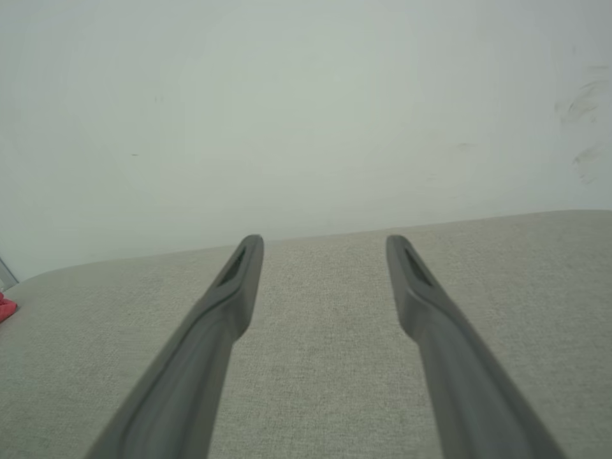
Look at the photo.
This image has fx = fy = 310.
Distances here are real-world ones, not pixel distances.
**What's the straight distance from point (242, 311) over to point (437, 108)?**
56.1 centimetres

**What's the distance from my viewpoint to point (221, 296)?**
8.4 centimetres

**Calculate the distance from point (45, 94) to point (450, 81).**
79.6 centimetres

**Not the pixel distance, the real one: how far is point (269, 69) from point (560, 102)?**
50.3 centimetres

